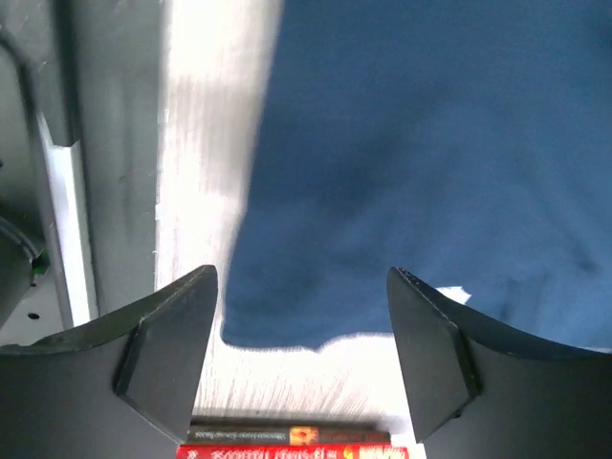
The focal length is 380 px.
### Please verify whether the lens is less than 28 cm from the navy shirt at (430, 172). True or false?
True

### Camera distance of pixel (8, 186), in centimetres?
17.2 cm

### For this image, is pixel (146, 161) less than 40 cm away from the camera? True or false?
True

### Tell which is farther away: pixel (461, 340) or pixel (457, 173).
Pixel (457, 173)

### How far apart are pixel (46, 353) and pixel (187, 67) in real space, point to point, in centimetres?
13.0 cm

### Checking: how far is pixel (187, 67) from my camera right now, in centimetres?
15.3 cm

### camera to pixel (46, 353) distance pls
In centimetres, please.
5.5 cm

